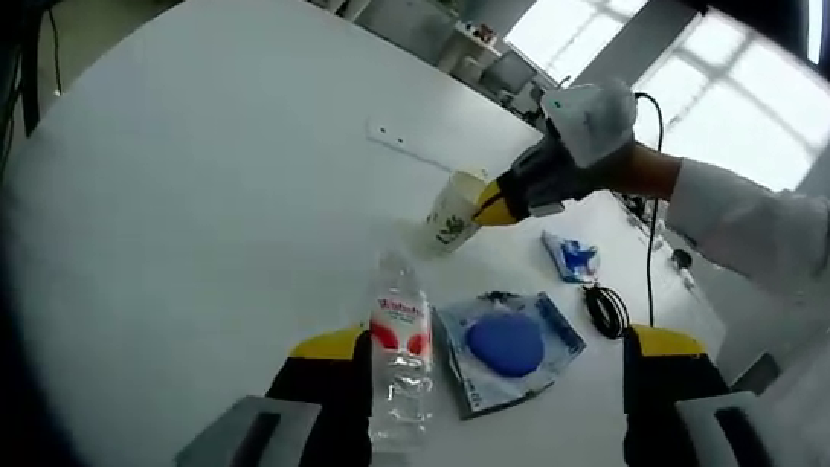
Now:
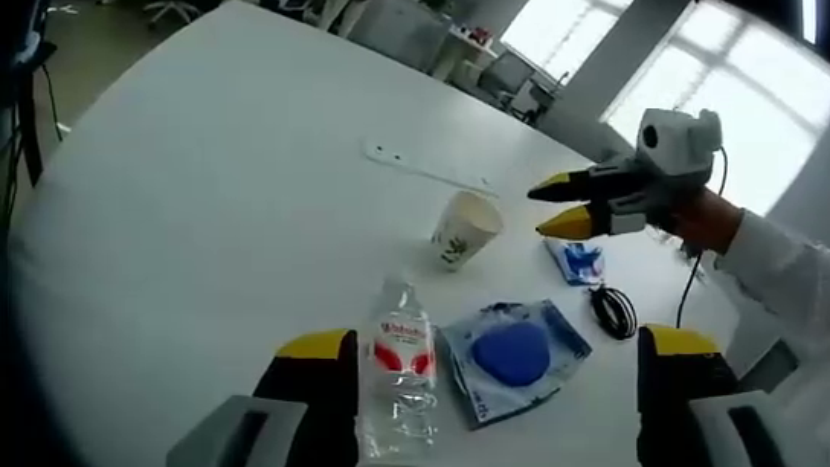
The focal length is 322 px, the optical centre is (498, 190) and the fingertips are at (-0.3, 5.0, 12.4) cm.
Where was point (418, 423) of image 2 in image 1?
[411, 407]
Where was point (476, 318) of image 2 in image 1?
[472, 305]
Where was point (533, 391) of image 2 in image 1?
[527, 383]
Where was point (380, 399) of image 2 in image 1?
[379, 384]
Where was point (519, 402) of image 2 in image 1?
[513, 393]
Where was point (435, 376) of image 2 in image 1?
[431, 359]
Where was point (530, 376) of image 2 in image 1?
[524, 368]
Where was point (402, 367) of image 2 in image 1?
[398, 346]
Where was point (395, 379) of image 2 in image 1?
[392, 359]
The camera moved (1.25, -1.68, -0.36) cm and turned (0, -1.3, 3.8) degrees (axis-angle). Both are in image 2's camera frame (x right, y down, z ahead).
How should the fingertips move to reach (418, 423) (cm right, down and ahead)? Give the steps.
Match in image 1: (411, 407)
Lens distortion: too large to triangulate
Depth by eye ≈ 17.4 cm
Right of the camera ≈ -5.5 cm
Down from the camera ≈ 16.1 cm
Offset = (right, down, depth) − fingertips = (-5.5, 16.1, 17.4) − (-0.3, 5.0, 12.4) = (-5.2, 11.1, 5.0) cm
If I closed now, would that point be between the fingertips? no
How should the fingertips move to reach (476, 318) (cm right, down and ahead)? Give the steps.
Match in image 1: (472, 305)
Lens distortion: too large to triangulate
Depth by eye ≈ 34.0 cm
Right of the camera ≈ -2.4 cm
Down from the camera ≈ 14.3 cm
Offset = (right, down, depth) − fingertips = (-2.4, 14.3, 34.0) − (-0.3, 5.0, 12.4) = (-2.1, 9.3, 21.6) cm
If I closed now, would that point be between the fingertips? no
